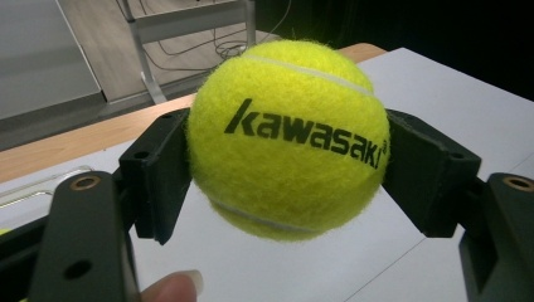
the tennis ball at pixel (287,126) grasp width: 5.2 centimetres
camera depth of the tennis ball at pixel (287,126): 6.1 centimetres
